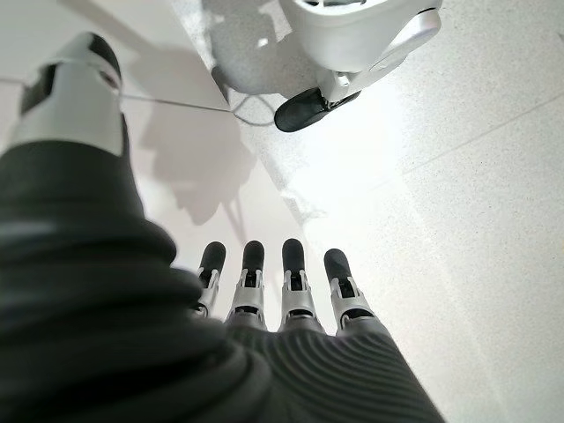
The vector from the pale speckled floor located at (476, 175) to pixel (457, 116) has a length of 0.14 m.
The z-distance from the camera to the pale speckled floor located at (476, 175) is 0.64 m.
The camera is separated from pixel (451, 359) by 0.72 m.
